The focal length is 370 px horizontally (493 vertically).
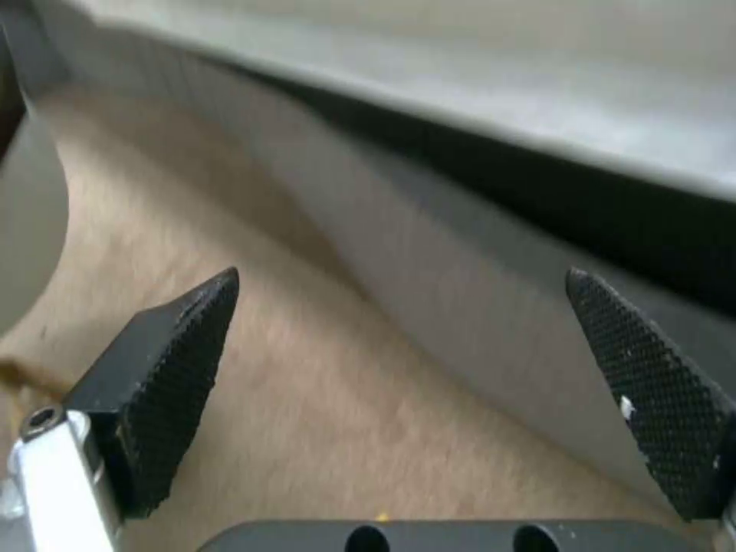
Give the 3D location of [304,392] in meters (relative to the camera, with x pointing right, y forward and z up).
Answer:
(-0.080, 0.459, -0.109)

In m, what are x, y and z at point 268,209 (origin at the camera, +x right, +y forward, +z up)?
(-0.169, 0.624, 0.081)

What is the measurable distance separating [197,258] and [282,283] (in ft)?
0.490

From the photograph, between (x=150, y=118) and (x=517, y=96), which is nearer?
(x=517, y=96)

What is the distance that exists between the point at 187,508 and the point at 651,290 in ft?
1.490

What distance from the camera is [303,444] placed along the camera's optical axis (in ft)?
1.407

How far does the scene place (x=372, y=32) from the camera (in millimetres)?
241

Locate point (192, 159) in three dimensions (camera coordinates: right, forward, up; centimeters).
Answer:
(-33.6, 70.3, 16.3)

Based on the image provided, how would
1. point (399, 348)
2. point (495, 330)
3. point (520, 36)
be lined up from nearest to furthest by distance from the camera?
point (520, 36)
point (495, 330)
point (399, 348)

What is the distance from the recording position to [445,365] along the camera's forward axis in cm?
46.4

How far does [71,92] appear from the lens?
2.706 feet

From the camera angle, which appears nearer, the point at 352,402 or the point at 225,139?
the point at 352,402

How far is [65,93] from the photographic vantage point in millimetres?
822

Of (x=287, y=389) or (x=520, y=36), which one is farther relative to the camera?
(x=287, y=389)

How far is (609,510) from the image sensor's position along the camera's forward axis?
390 mm

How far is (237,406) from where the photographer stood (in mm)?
453

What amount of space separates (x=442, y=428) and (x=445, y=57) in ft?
1.042

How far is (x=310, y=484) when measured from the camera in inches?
16.03

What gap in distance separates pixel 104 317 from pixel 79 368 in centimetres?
6.3

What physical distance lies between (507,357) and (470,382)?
62mm

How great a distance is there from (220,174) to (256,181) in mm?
75

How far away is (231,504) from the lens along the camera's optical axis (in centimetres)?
39.8

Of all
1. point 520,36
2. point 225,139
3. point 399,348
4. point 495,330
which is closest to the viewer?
point 520,36
